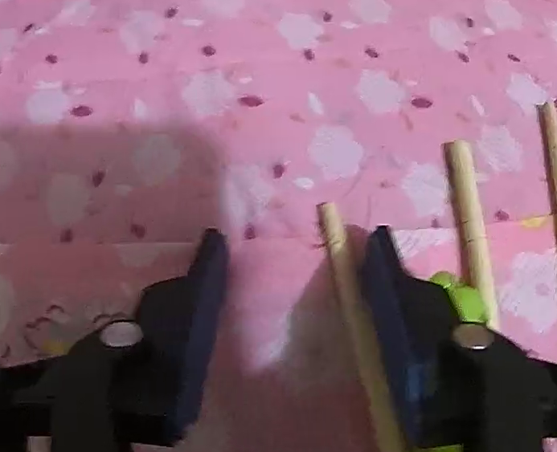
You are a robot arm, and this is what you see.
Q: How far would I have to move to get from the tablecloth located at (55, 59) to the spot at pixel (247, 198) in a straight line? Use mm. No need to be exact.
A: 82 millimeters
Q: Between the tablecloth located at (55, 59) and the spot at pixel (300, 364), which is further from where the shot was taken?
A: the tablecloth located at (55, 59)
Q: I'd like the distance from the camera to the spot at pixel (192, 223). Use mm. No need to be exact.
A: 135 millimeters
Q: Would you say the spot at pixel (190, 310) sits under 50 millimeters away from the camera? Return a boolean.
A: false
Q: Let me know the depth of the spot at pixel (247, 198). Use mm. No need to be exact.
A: 137 millimeters
